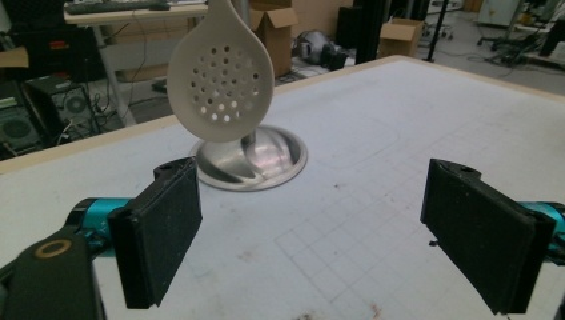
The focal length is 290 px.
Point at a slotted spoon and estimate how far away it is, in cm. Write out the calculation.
Position in the image: (220, 78)
Edge pixels: (186, 127), (254, 35)
Size in the image = sqrt((254 - 186)**2 + (127 - 35)**2) = 114 px
Real size ~ 9.9 cm
Depth = focal length * real size / size in the image = 290 * 9.9 / 114 = 25.2 cm
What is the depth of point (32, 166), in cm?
34.3
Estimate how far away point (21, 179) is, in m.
0.321
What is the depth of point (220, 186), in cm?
31.2
